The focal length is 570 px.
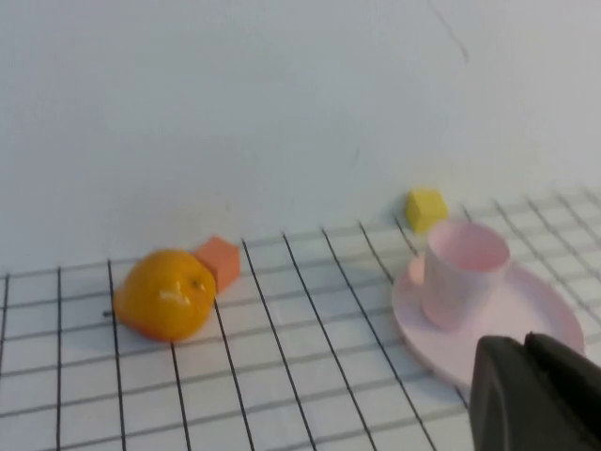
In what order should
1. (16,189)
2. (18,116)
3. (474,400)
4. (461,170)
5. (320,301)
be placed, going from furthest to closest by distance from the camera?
1. (461,170)
2. (320,301)
3. (16,189)
4. (18,116)
5. (474,400)

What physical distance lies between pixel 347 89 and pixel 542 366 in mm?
518

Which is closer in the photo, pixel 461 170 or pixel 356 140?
pixel 356 140

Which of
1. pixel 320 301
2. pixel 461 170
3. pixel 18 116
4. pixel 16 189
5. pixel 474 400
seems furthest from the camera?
pixel 461 170

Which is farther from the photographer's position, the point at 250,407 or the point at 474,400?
the point at 250,407

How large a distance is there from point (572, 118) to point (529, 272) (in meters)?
0.221

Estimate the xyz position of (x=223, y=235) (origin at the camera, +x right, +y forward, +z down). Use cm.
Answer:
(-9.0, 65.0, 0.5)

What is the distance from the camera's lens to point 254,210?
2.108ft

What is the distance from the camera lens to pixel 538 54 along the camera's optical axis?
25.20 inches

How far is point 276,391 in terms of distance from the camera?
51.2 centimetres

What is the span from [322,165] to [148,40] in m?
0.229

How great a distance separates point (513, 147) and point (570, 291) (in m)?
0.189

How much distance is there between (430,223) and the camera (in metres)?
0.699

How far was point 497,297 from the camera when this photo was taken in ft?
2.028

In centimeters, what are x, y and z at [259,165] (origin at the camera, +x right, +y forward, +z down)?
(-4.6, 60.7, -7.0)

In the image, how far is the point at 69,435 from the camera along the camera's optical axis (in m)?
0.459

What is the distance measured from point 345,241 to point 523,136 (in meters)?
0.259

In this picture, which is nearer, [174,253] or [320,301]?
[174,253]

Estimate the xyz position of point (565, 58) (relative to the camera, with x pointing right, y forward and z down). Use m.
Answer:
(0.300, 0.657, -0.197)

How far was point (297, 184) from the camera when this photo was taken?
2.100 feet

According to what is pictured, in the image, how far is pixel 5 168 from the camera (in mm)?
519

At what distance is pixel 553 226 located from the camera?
2.452ft

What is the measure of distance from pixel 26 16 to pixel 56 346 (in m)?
0.283
